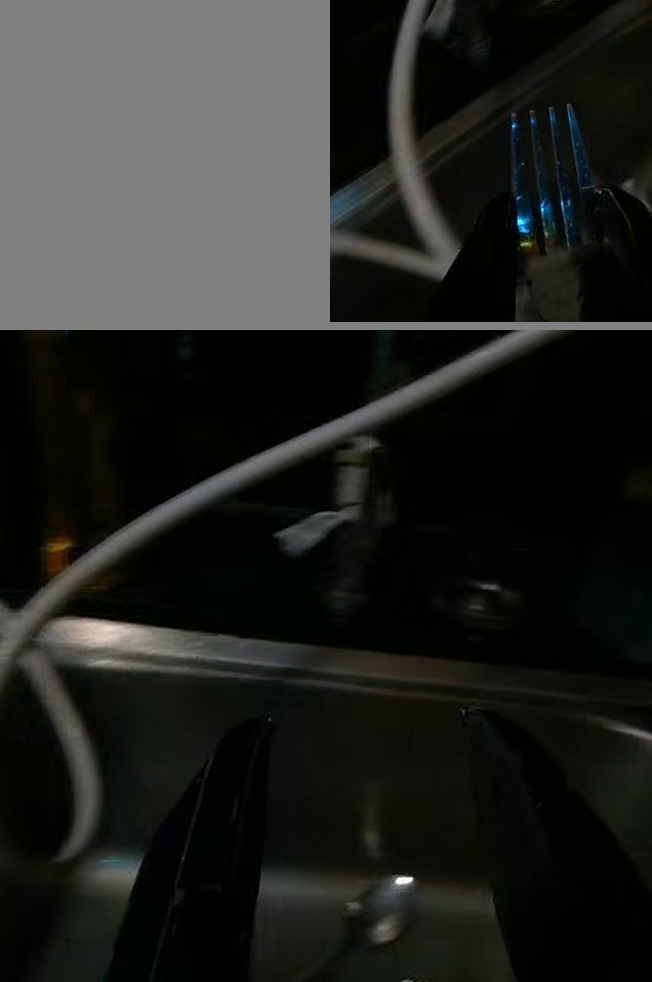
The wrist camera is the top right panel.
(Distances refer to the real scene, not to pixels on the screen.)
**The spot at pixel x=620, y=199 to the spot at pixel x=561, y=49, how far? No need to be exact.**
33 centimeters

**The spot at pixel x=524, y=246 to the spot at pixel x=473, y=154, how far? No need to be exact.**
26 centimeters

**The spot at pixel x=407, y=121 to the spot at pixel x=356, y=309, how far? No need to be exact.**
16 centimeters

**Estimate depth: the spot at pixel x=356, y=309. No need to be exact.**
30 centimeters

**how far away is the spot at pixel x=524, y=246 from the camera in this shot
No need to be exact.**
9 centimeters

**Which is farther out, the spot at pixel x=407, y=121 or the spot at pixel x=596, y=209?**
the spot at pixel x=407, y=121

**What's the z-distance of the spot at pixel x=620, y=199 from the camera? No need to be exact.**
9 centimeters

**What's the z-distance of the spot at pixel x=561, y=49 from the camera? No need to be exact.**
39 centimeters

